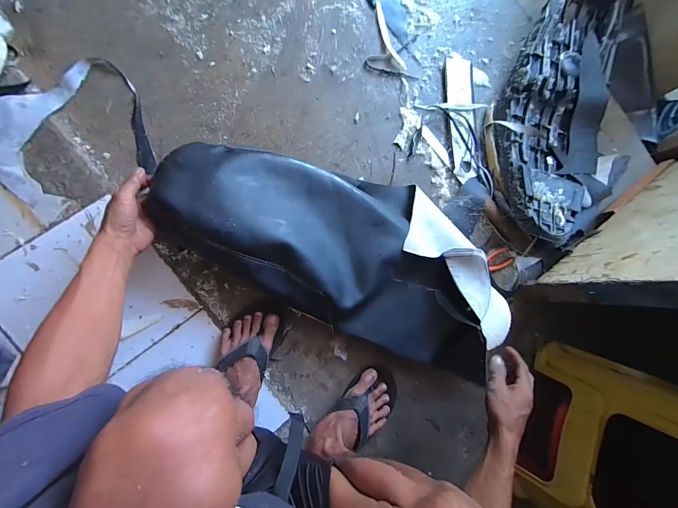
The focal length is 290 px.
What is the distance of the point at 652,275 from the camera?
0.476 m

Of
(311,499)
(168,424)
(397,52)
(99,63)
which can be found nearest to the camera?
(168,424)

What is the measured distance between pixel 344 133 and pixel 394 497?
659mm

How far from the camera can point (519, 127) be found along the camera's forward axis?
27.75 inches

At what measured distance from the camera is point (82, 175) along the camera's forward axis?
57.9 cm

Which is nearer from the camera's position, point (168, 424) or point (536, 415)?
point (168, 424)

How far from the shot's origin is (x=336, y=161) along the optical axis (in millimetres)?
675

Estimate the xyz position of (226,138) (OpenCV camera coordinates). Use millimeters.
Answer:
(-247, -253, 641)

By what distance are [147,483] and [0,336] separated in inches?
23.97

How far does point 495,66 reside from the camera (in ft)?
2.482

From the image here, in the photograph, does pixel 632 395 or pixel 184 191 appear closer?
pixel 184 191

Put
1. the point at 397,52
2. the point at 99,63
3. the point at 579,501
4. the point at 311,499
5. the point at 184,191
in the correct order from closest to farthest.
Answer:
the point at 311,499, the point at 184,191, the point at 579,501, the point at 99,63, the point at 397,52

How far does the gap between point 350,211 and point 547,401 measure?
61.0 centimetres

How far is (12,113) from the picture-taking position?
1.822ft

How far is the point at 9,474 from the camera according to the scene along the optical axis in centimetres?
19.1

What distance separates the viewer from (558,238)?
25.70 inches

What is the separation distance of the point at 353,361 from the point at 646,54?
3.994 ft

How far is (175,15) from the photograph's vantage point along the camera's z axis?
63.7cm

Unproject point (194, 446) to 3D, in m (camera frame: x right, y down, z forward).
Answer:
(-0.094, 0.126, 0.190)

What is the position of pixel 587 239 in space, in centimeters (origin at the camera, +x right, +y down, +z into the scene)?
(60.3, -3.5, 70.8)

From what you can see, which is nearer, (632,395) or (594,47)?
(632,395)

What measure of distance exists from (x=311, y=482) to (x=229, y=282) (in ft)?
1.283

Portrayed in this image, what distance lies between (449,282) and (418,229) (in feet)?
0.406
